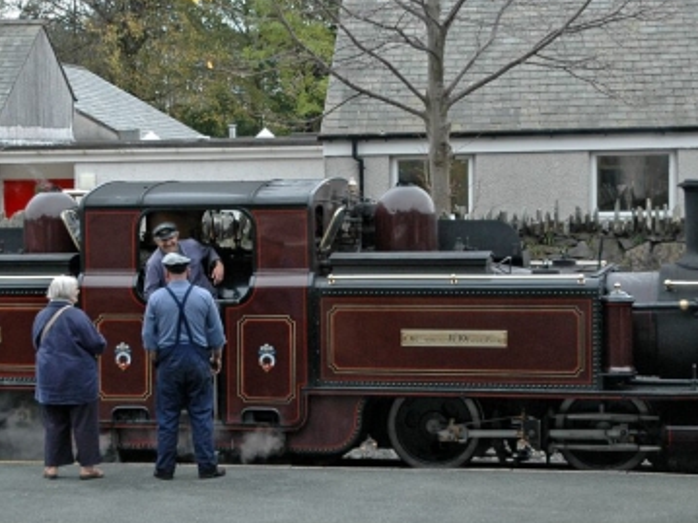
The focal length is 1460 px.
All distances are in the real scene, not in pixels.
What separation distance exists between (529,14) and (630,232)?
23.6 feet

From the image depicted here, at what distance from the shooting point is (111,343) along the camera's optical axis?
1133 centimetres

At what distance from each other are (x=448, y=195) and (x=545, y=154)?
393 cm

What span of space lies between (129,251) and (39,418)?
5.54 feet

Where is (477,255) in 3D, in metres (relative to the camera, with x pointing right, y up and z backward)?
(0.95, 0.04, -10.90)

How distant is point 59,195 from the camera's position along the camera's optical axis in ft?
39.5

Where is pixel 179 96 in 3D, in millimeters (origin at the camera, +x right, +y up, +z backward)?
(-5178, 5064, -44438)

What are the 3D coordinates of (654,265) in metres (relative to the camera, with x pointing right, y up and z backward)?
(3.23, -0.04, -15.70)

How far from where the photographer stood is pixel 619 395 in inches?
421

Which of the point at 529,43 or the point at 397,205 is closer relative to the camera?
the point at 397,205

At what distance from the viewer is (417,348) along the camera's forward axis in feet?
35.8

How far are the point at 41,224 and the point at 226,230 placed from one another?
1584 mm

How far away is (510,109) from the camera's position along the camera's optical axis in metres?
20.1

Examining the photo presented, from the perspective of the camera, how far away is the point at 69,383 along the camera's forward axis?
10.2m

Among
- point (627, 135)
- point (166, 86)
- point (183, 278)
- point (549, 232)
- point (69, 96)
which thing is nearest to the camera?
point (183, 278)

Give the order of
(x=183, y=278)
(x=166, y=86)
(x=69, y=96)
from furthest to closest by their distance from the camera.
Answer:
(x=166, y=86)
(x=69, y=96)
(x=183, y=278)

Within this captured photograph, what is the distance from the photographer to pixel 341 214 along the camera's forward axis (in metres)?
11.8

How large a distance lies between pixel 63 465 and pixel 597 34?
1349 centimetres

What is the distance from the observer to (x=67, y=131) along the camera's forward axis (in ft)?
102

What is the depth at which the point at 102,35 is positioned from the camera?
45402 millimetres

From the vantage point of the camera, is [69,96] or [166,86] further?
[166,86]

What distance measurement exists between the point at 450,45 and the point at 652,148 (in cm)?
362

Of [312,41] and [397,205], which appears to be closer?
[397,205]
